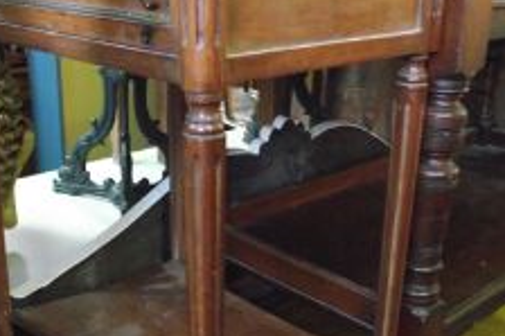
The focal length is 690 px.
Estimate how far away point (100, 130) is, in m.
1.363
